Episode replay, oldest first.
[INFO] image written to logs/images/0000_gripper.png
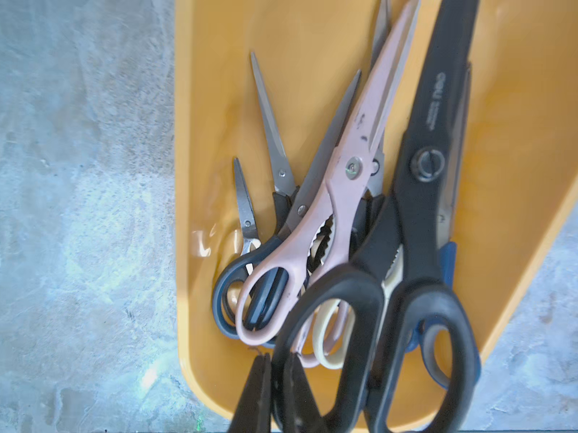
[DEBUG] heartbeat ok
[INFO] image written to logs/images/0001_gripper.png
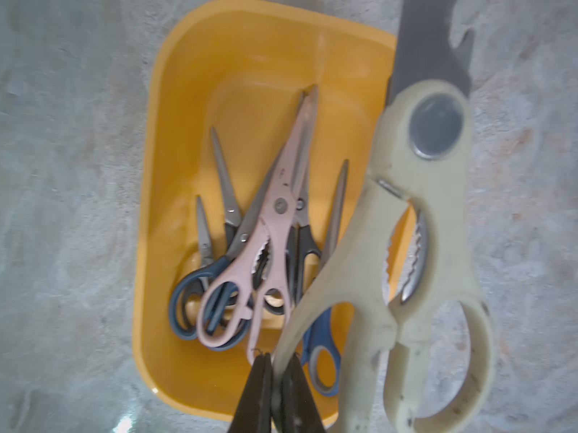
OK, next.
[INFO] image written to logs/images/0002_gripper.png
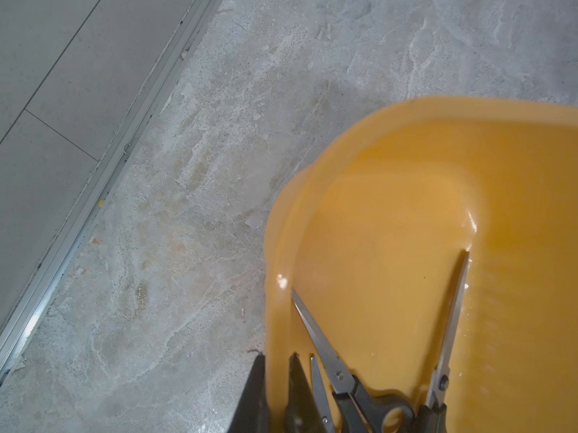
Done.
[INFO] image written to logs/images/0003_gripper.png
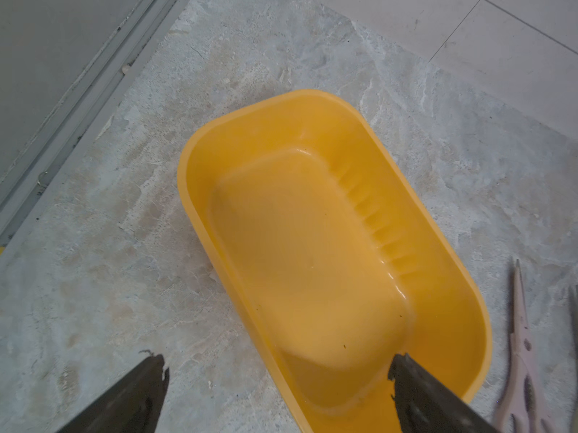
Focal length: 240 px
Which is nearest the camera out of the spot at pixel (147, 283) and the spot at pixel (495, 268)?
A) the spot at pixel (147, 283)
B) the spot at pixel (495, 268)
A
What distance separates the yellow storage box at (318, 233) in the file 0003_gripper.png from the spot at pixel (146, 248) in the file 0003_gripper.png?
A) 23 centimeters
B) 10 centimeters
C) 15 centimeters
C
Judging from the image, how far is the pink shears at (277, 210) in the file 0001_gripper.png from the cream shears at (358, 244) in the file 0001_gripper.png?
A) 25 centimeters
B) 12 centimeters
B
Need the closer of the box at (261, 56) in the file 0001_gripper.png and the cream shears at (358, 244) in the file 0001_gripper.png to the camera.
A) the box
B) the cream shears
B
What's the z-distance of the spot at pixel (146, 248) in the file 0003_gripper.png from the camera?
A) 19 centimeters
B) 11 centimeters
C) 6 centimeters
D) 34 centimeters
A
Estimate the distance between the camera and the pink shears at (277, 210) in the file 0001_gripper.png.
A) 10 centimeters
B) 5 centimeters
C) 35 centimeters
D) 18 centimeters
D
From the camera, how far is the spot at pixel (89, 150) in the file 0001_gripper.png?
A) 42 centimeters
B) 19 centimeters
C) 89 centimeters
B
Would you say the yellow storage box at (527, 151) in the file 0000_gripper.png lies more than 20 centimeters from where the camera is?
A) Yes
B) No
B
